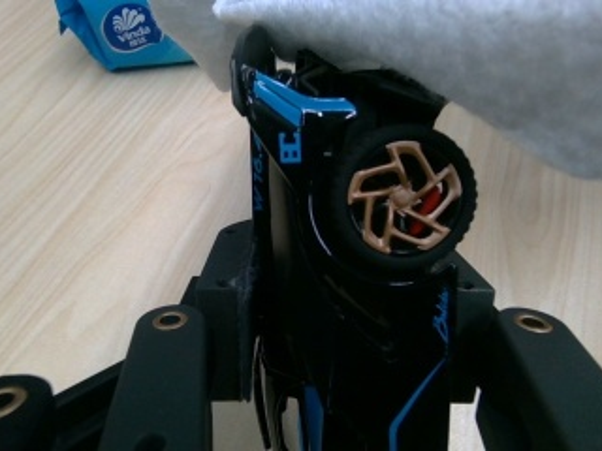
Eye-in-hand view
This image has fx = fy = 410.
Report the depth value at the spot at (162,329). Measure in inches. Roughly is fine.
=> About 3 inches
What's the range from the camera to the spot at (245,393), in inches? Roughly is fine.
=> About 3 inches
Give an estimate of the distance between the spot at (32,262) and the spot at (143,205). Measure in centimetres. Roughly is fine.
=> About 6 centimetres
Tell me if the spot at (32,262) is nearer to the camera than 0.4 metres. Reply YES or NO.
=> YES
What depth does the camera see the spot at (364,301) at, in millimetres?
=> About 71 millimetres
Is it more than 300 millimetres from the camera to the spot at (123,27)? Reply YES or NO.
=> NO
